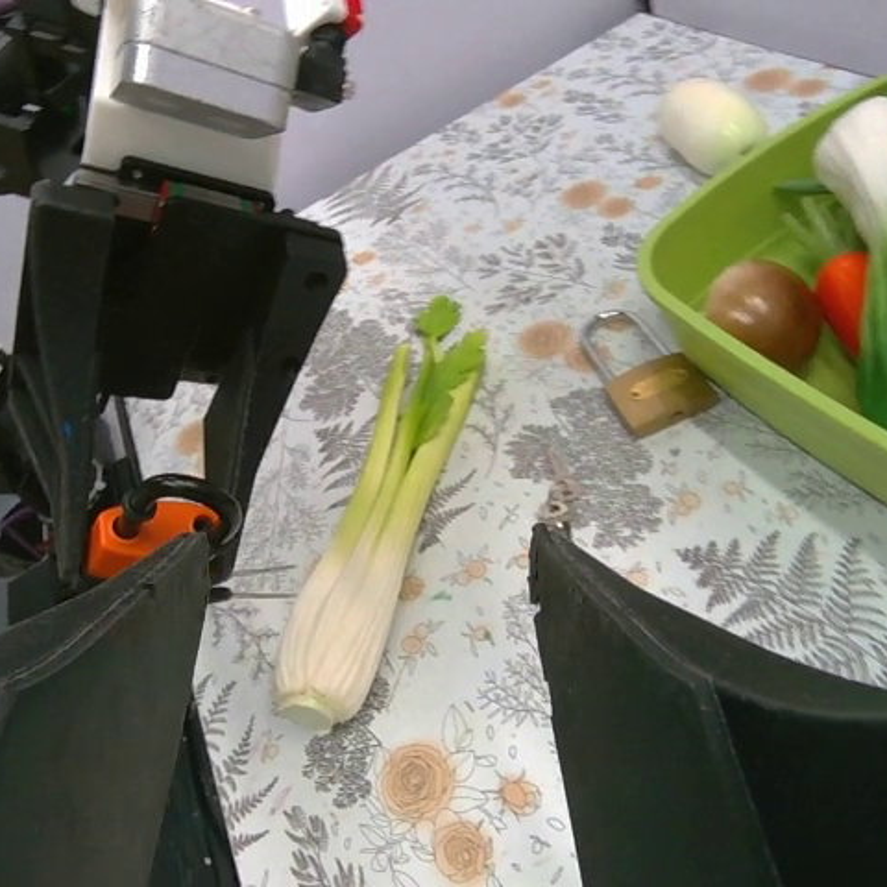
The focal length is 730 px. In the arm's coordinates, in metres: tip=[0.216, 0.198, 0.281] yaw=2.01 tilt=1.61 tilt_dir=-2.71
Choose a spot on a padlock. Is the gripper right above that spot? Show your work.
Padlock: at (660, 392)
Where the gripper would land: (572, 855)
Error right in the picture ≈ 0.103 m
Error up in the picture ≈ 0.252 m
Picture right, in the arm's axes = (cos(yaw), sin(yaw)) = (cos(2.01), sin(2.01)) = (-0.425, 0.905)
Picture up, in the arm's axes = (-sin(yaw), cos(yaw)) = (-0.905, -0.425)
Move = error right · picture right + error up · picture up = 0.103 · (-0.425, 0.905) + 0.252 · (-0.905, -0.425) = (-0.272, -0.014) m
New position = tip + move = (0.216, 0.198) + (-0.272, -0.014) = (-0.056, 0.184) m
Distance to move = √((-0.272)² + (-0.014)²) = 0.272 m
Lined up (within 0.02 m)? 0.272 ≥ 0.02, so no
